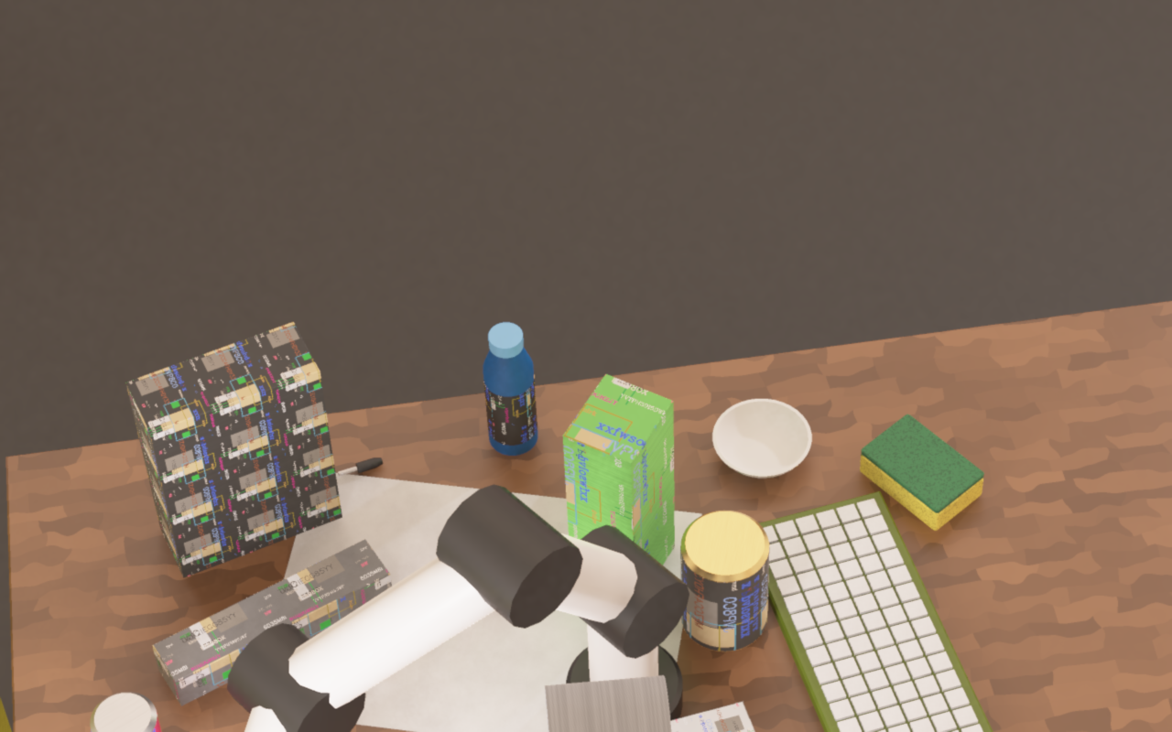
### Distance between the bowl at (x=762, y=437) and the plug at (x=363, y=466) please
0.36 m

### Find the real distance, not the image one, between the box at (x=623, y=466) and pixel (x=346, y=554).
0.29 m

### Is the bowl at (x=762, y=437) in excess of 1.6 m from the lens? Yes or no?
yes

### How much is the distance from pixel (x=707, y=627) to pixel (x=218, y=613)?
0.42 m

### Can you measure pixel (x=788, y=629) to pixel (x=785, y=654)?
0.02 m

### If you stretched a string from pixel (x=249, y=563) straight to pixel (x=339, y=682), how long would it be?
0.36 m

